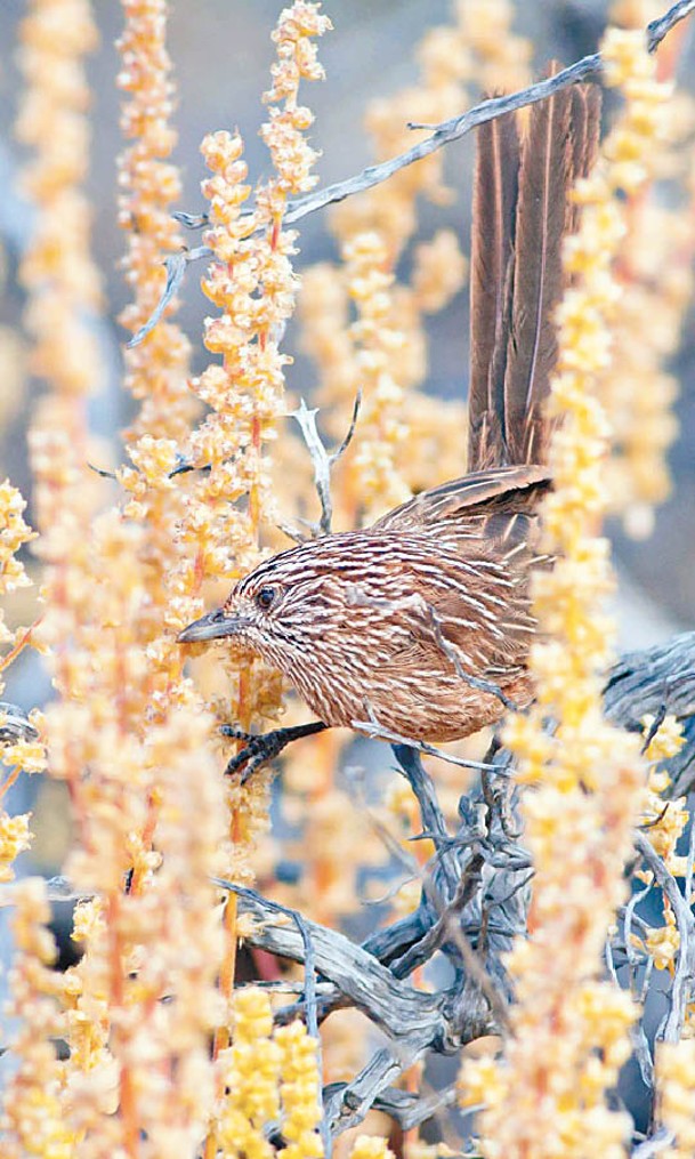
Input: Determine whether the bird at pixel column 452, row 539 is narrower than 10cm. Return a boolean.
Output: True
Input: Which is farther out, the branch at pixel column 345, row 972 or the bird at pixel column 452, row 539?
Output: The bird
